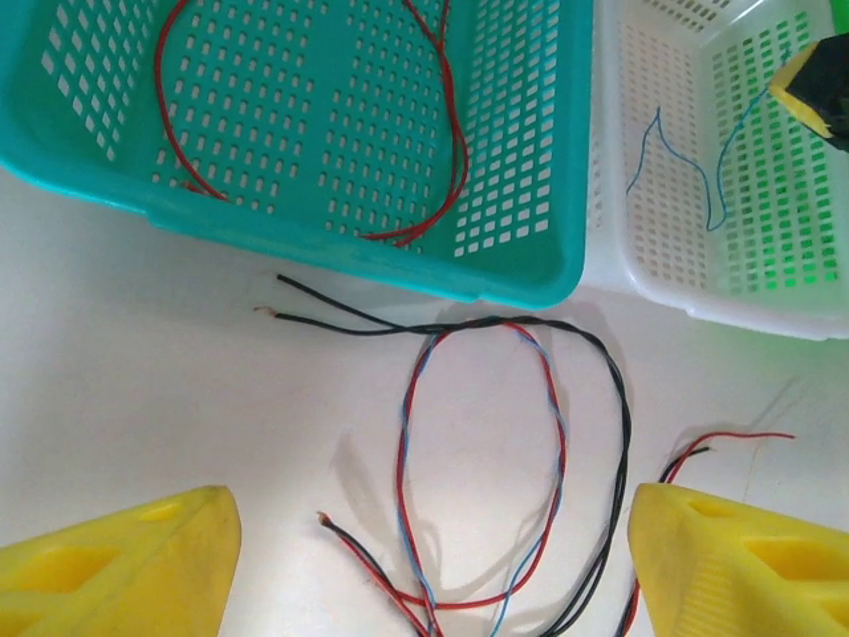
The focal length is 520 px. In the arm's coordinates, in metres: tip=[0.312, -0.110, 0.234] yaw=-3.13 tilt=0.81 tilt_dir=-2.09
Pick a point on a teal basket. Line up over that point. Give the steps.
Teal basket: at (308, 102)
Spot straight below the gripper: (249, 463)
Gap right in the picture ≈ 0.022 m
Gap up in the picture ≈ 0.222 m
Picture right, in the arm's axes = (cos(yaw), sin(yaw)) = (cos(-3.13), sin(-3.13)) = (-1.000, -0.012)
Picture up, in the arm's axes = (-sin(yaw), cos(yaw)) = (0.012, -1.000)
Move = gap right × picture right + gap up × picture up = 0.022 × (-1.000, -0.012) + 0.222 × (0.012, -1.000) = (-0.019, -0.222) m
Target = tip + move = (0.312, -0.110) + (-0.019, -0.222) = (0.293, -0.332) m
Length of the move = √((-0.019)² + (-0.222)²) = 0.223 m
Lined up before the move (within 0.02 m)? 0.223 ≥ 0.02, so no
